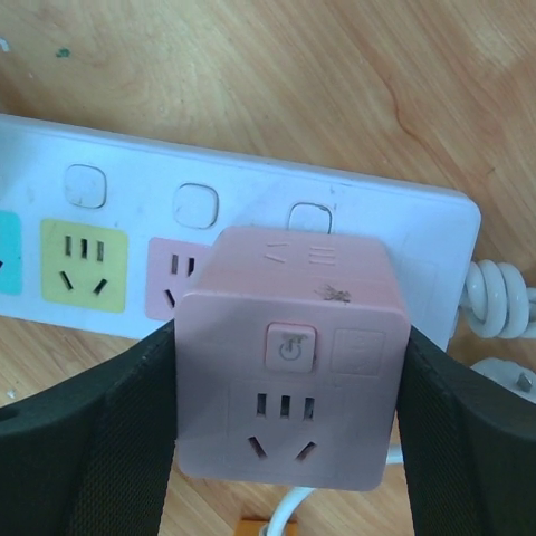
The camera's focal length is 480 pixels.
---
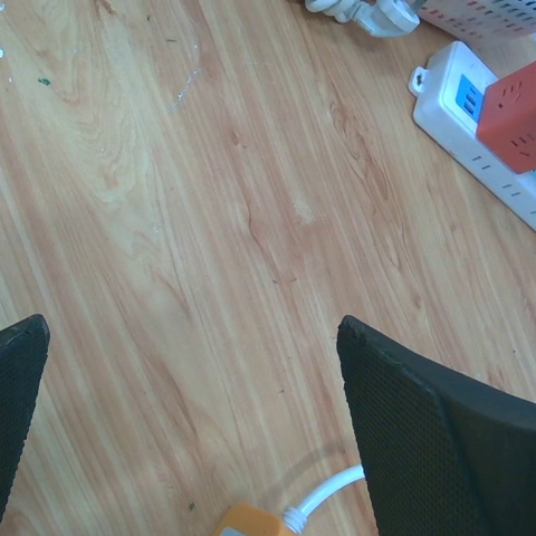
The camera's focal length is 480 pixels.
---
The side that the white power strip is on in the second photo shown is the right.
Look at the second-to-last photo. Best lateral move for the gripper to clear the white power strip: right.
